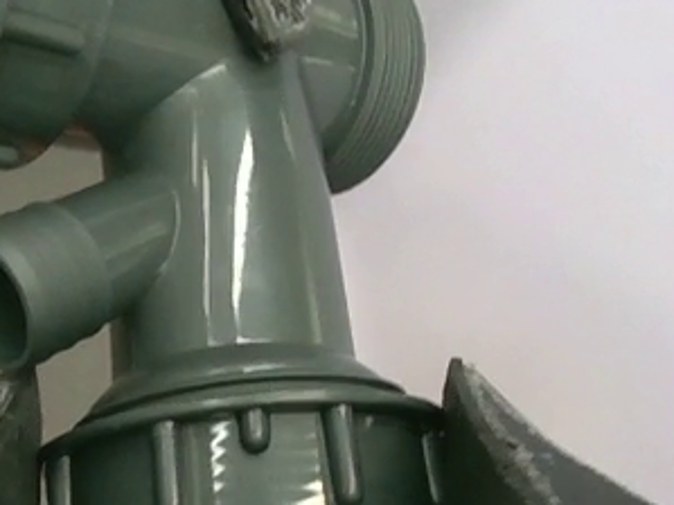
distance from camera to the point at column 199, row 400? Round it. ~5 in
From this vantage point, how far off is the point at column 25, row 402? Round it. ~5 in
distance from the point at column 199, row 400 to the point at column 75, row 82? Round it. ~2 in
